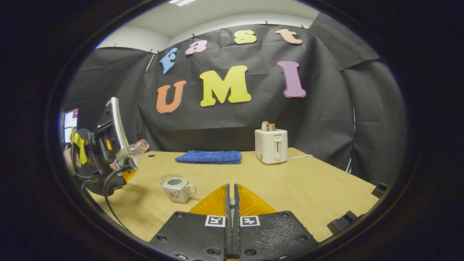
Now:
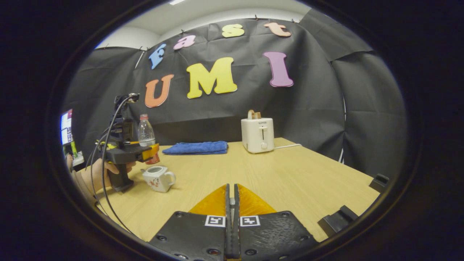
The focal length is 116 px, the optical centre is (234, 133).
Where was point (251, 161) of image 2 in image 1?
[266, 172]
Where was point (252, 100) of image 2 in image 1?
[266, 111]
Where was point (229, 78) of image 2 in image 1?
[243, 87]
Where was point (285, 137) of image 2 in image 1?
[296, 148]
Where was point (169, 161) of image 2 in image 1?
[183, 169]
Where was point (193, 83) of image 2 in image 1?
[206, 91]
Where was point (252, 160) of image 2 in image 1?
[267, 170]
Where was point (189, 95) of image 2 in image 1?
[202, 103]
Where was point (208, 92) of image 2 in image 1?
[222, 101]
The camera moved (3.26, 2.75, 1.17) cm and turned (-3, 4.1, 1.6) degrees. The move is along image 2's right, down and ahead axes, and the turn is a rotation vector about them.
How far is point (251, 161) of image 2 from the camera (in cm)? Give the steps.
In image 1: (266, 172)
Lens distortion: too large to triangulate
Depth ≈ 41.5 cm
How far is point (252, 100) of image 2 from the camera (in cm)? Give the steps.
In image 1: (266, 111)
Lens distortion: too large to triangulate
Depth ≈ 68.6 cm
